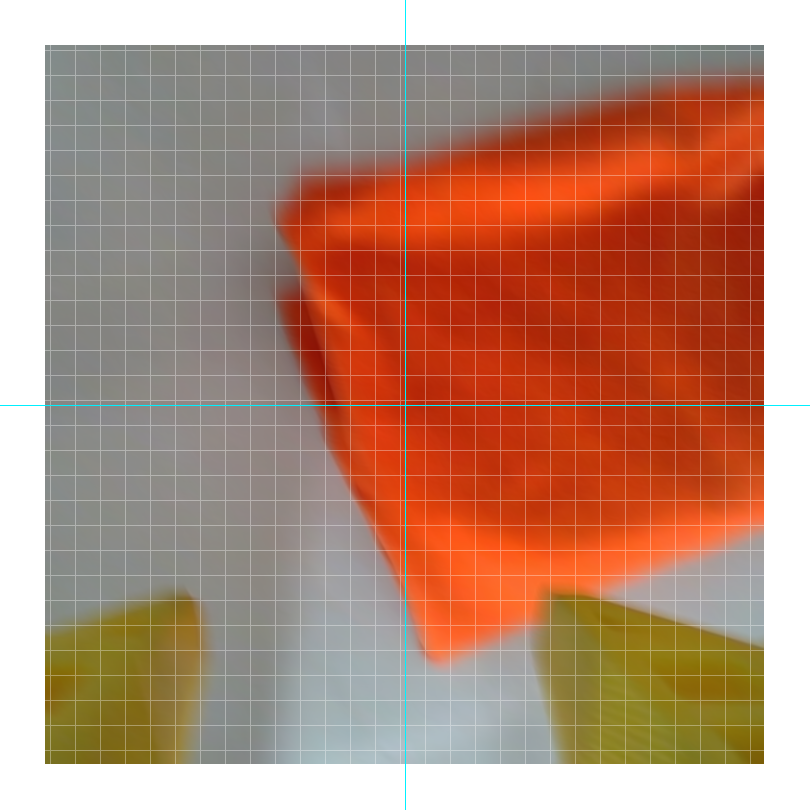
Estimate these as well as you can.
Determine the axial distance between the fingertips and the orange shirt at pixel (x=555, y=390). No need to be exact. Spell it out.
One hundred forty-one millimetres
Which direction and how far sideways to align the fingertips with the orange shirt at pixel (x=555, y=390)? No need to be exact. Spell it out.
Right by seventy-four millimetres
